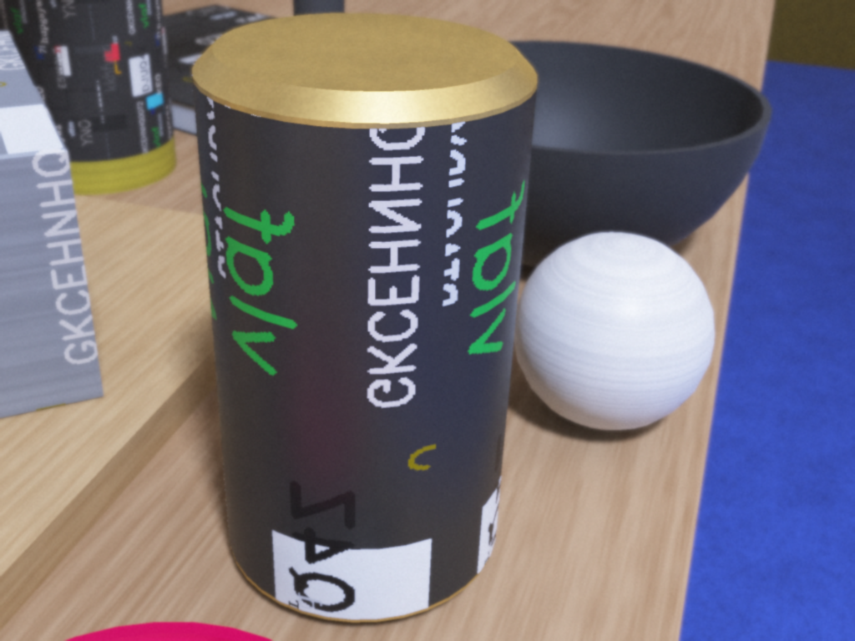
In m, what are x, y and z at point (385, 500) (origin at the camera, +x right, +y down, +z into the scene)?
(-0.009, 0.037, 0.203)

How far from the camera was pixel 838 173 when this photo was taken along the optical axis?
8.356ft

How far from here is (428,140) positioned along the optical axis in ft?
0.549

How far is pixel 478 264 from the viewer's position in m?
0.186

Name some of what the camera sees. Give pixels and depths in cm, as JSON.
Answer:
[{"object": "ball", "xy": [614, 330], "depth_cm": 25.9}]

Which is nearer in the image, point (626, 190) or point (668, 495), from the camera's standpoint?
point (668, 495)

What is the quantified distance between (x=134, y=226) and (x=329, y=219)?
22.3 cm

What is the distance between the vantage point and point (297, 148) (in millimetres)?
167

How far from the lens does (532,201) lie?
1.092ft

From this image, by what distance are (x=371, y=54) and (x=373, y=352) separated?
0.056 m

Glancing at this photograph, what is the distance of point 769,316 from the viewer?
1864 mm

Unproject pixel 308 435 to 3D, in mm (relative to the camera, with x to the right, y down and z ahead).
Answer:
(-23, 23, 196)

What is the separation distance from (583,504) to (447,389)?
0.085 m

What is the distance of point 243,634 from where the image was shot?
192mm

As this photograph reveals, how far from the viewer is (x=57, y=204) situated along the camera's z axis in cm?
24.5

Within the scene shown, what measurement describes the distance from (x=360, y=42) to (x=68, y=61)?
0.829 feet

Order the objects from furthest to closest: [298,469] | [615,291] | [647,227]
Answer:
[647,227], [615,291], [298,469]

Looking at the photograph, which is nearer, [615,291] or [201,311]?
[615,291]
